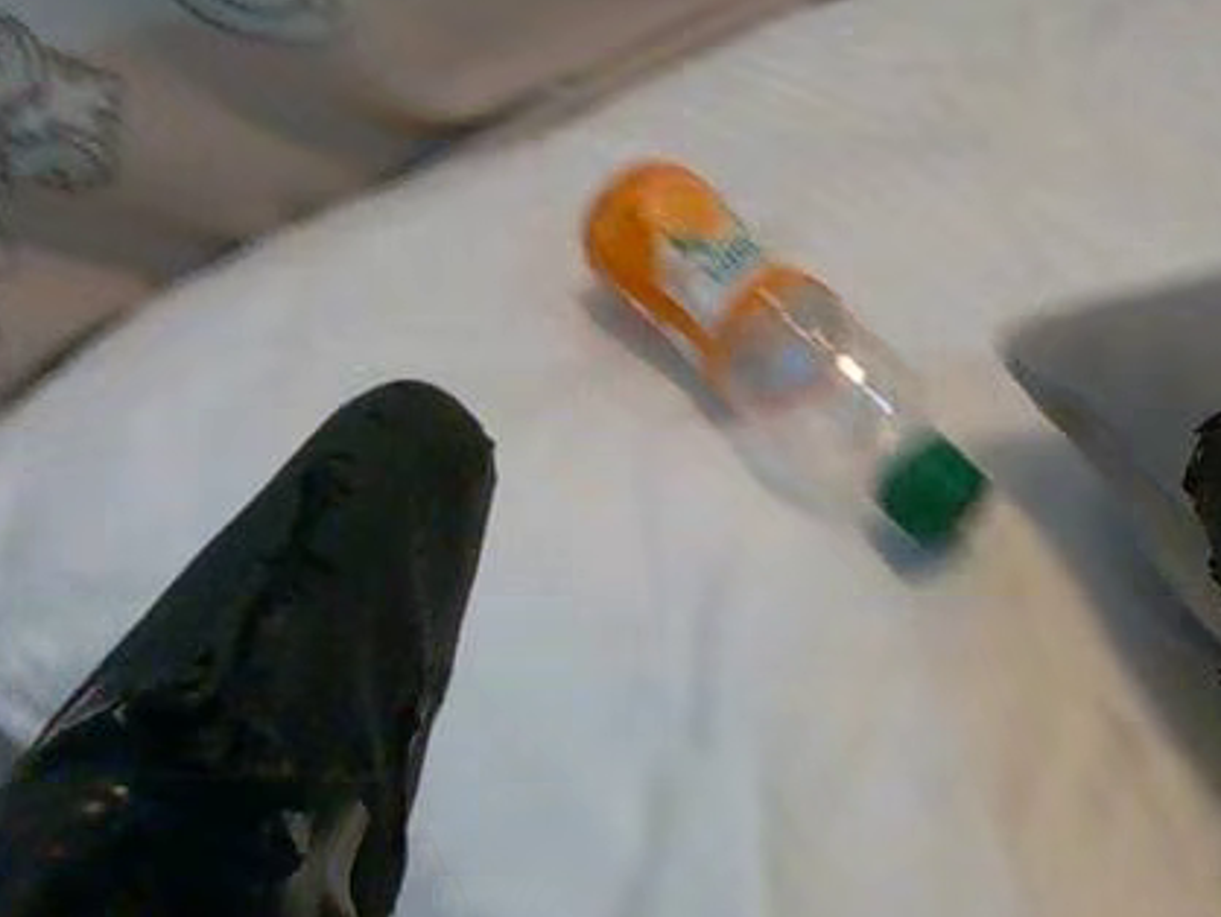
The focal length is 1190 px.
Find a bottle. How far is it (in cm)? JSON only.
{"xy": [822, 398], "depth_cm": 40.6}
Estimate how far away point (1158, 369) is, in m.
0.333
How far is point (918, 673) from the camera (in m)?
0.343
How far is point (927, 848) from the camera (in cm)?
30.6
